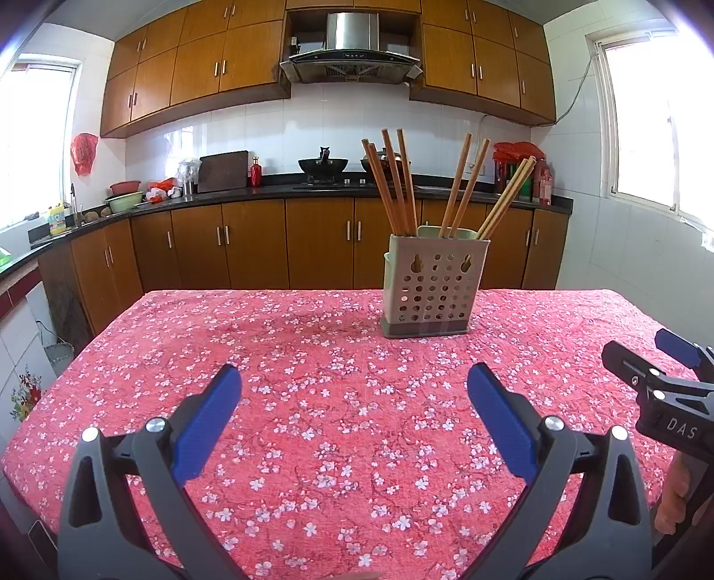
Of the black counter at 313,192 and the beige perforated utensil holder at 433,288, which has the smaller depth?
The beige perforated utensil holder
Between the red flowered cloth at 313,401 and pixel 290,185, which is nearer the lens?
The red flowered cloth at 313,401
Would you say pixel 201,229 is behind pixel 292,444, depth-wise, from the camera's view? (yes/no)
Yes
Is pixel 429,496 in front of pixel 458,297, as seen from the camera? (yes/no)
Yes
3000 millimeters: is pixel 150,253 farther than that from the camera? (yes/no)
No
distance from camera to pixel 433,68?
1258 millimeters
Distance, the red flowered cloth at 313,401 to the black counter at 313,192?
1301 millimeters
